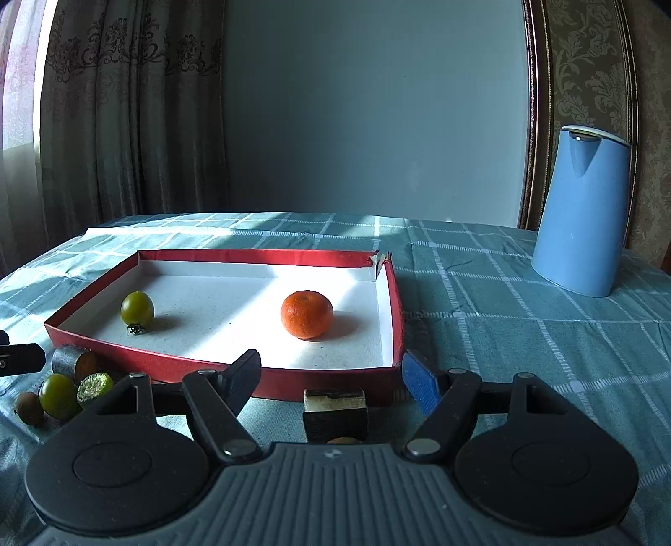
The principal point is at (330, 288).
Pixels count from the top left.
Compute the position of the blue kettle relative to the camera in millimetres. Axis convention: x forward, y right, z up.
(313, 338, 93)
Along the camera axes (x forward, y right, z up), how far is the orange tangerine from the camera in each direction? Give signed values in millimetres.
(247, -19, -27)
